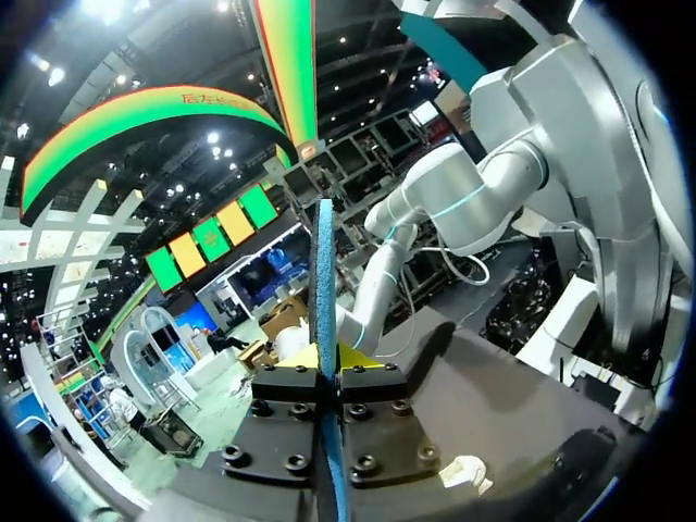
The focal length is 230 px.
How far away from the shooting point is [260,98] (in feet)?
14.737

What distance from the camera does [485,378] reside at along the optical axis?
45.8 centimetres

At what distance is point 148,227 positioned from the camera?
527.8 cm

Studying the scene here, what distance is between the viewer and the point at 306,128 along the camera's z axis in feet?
18.335

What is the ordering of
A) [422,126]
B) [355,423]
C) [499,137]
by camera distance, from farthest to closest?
[422,126], [499,137], [355,423]

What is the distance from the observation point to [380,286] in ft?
1.911

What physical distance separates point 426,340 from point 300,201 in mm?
1902

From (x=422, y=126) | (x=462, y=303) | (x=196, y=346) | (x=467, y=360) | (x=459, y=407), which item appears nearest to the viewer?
(x=459, y=407)

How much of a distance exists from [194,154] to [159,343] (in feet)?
16.043

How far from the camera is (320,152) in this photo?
7.324 feet

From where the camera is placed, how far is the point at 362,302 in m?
0.564

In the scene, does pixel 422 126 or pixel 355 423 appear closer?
pixel 355 423

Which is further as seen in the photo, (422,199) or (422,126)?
(422,126)

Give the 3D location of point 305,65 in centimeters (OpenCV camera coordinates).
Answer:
(-71.0, -399.7, 344.9)

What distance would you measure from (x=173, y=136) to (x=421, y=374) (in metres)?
5.758

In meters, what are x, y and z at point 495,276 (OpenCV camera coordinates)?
(1.636, 0.177, 2.018)

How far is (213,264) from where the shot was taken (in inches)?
260.91

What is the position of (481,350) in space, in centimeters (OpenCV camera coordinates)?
(42.8, 27.4, 56.1)

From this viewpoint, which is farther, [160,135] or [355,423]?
[160,135]

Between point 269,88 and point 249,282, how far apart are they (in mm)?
5524

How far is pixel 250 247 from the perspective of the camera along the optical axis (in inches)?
266.69

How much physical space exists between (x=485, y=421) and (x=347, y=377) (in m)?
0.527

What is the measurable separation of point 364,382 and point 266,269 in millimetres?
6974
